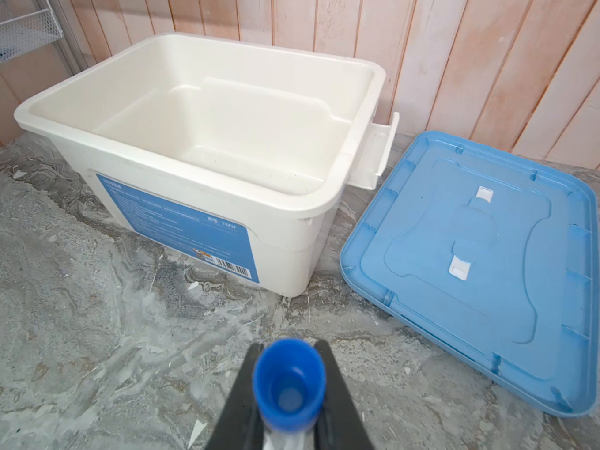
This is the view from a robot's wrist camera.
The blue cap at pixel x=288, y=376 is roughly 16 mm across.
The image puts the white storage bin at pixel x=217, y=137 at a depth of 494 mm.
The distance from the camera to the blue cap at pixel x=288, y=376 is 72 mm.
